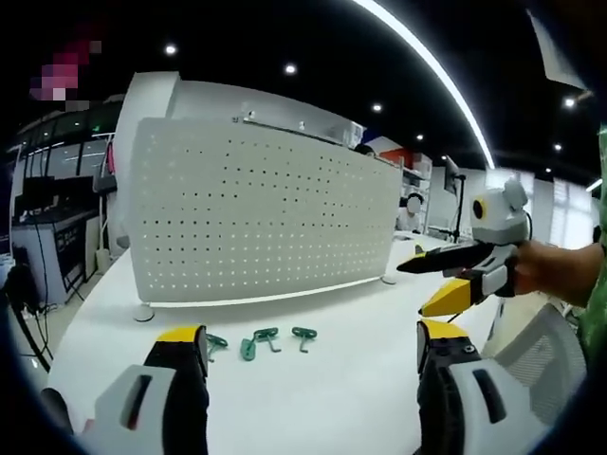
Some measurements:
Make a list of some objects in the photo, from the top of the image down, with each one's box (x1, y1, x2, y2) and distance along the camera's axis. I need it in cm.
1. white pegboard: [129, 118, 401, 302], 35.0 cm
2. black monitor: [444, 156, 460, 195], 165.2 cm
3. green hook: [292, 327, 318, 354], 31.9 cm
4. green hook: [253, 328, 282, 353], 30.5 cm
5. green hook: [206, 334, 229, 363], 26.0 cm

